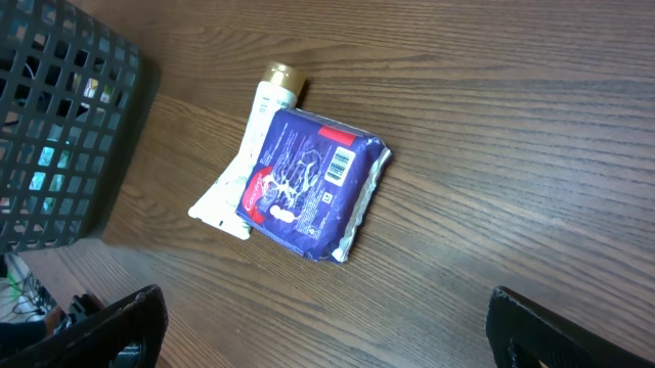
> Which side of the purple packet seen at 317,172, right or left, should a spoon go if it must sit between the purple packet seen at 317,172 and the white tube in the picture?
left
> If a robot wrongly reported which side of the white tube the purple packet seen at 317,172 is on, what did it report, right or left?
left
